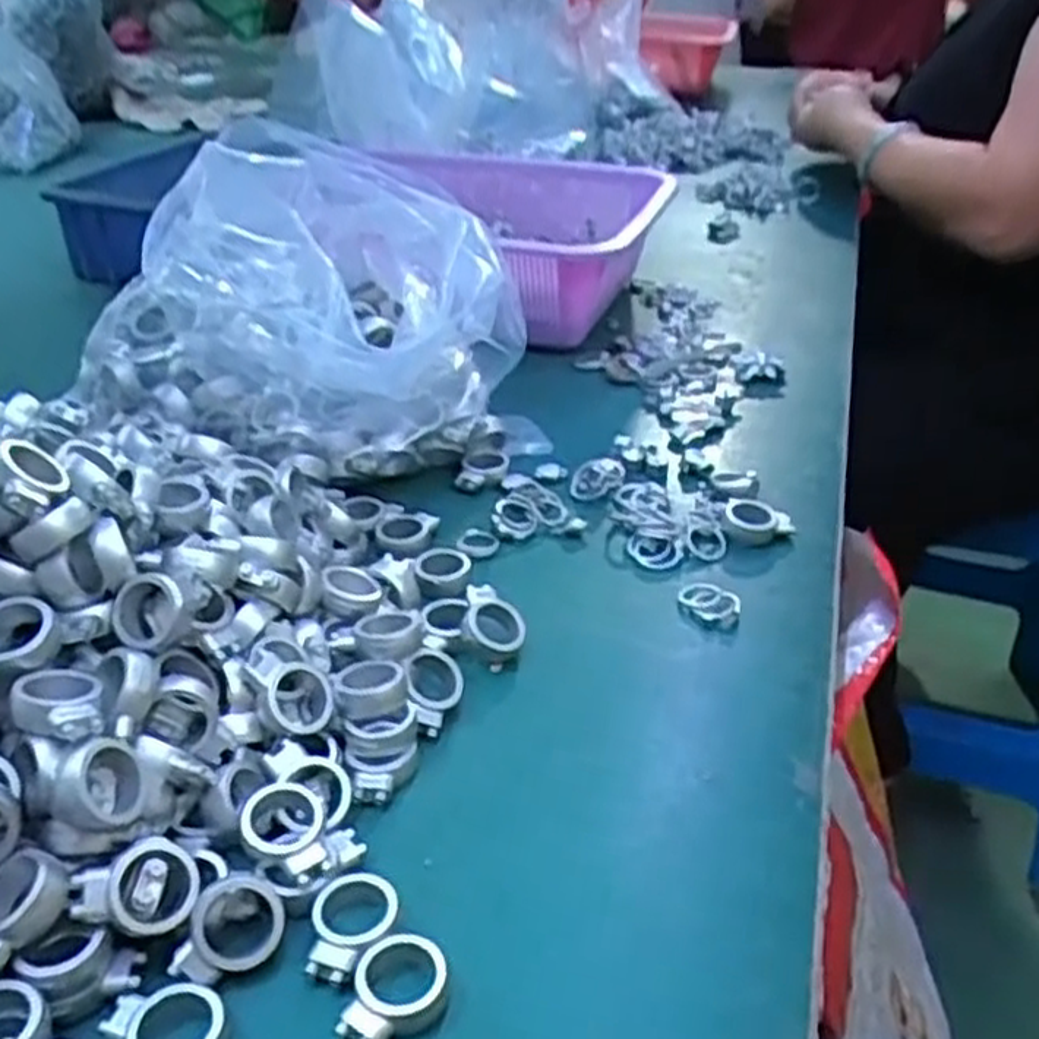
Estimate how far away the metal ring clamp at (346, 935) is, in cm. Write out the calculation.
Opposite edges: (384, 878), (305, 972)
True size ≈ 3.7 cm
Apparent size = √((384 − 305)² + (972 − 878)²) = 123 px
Focal length ≈ 1040 px
Distance from the camera = focal length × true size ÷ apparent size = 1040 × 3.7 ÷ 123 = 31.3 cm
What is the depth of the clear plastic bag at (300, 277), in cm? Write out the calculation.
Opposite edges: (143, 231), (517, 364)
True size ≈ 20.5 cm
Apparent size = √((517 − 143)² + (364 − 231)²) = 397 px
Distance from the camera = focal length × true size ÷ apparent size = 1040 × 20.5 ÷ 397 = 53.7 cm
